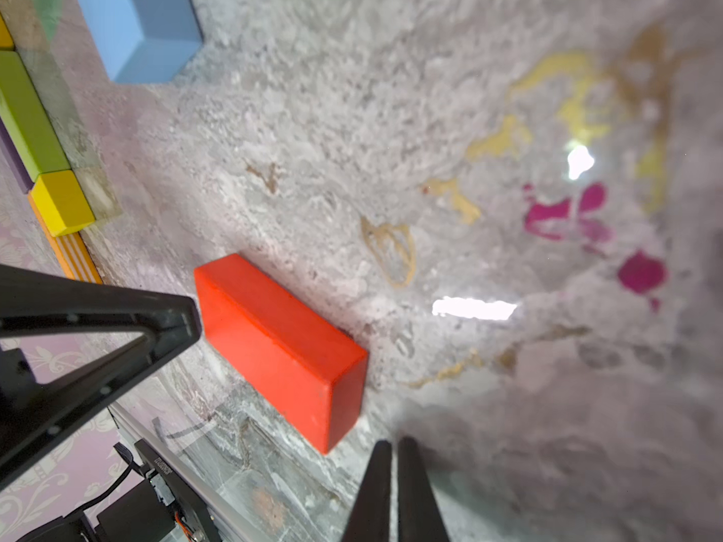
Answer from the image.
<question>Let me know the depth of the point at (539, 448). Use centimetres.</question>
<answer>~6.6 centimetres</answer>
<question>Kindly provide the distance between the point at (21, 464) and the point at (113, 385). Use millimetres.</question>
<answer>~28 millimetres</answer>
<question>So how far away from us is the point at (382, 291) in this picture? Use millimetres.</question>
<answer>~80 millimetres</answer>
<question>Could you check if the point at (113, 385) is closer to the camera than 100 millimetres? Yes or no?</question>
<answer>no</answer>
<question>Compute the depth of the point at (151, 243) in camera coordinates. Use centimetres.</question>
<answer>~17.5 centimetres</answer>
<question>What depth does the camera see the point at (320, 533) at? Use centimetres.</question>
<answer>~16.8 centimetres</answer>
